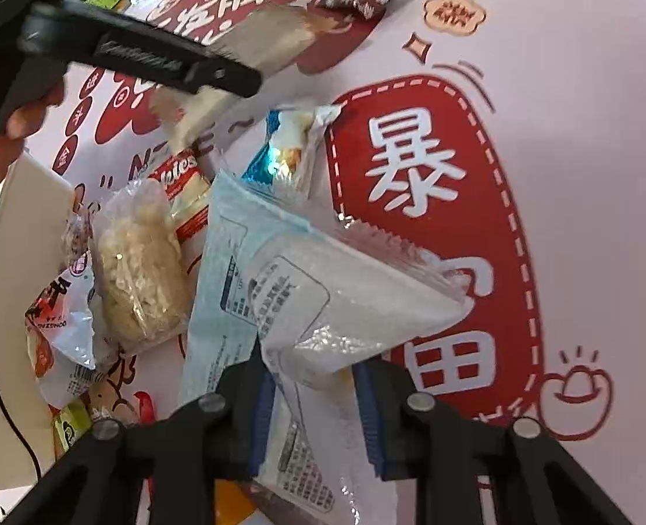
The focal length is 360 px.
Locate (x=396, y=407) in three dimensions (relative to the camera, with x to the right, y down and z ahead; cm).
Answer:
(1.8, 3.6, 8.2)

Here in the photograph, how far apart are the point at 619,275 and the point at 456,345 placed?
0.10 m

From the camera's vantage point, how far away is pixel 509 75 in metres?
0.18

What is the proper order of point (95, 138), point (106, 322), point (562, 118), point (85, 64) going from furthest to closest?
point (95, 138) > point (106, 322) > point (562, 118) > point (85, 64)

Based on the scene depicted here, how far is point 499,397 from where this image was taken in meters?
0.14

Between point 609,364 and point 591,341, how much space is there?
0.02m

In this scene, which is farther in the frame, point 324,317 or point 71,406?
point 71,406

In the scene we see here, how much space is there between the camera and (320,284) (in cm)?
10.7

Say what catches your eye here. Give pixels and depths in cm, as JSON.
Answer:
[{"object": "red panel", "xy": [435, 214], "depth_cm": 17.4}, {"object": "blue-white packet", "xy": [290, 145], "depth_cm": 18.3}]

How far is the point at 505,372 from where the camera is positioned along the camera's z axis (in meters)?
0.14

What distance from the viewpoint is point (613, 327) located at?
5.04 inches

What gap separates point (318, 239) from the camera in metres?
0.11

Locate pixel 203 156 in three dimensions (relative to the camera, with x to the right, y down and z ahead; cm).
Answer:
(-8.7, -7.7, 24.0)

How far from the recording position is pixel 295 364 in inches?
4.07

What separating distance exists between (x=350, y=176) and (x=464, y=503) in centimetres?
17.3

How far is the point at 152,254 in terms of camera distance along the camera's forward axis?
188 millimetres

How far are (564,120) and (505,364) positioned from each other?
0.14 m

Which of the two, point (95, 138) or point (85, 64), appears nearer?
point (85, 64)
